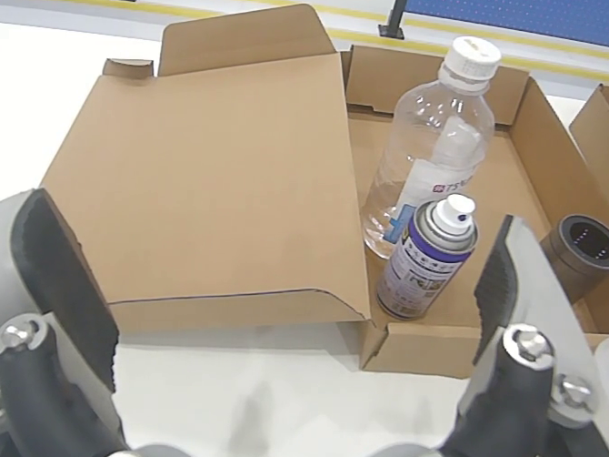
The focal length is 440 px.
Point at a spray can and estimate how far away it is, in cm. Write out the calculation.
Location: (440, 237)
Edges: (401, 240), (457, 270)
Size in the image = √((457 − 401)² + (270 − 240)²) = 64 px
Actual size ≈ 3.9 cm
Distance = focal length × actual size / size in the image = 440 × 3.9 / 64 = 26.8 cm
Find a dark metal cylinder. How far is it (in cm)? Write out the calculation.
Location: (582, 250)
Edges: (558, 223), (602, 279)
Size in the image = √((602 − 558)² + (279 − 223)²) = 71 px
Actual size ≈ 4.8 cm
Distance = focal length × actual size / size in the image = 440 × 4.8 / 71 = 29.7 cm
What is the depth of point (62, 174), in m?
0.382
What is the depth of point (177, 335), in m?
0.307
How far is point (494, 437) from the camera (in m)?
0.067
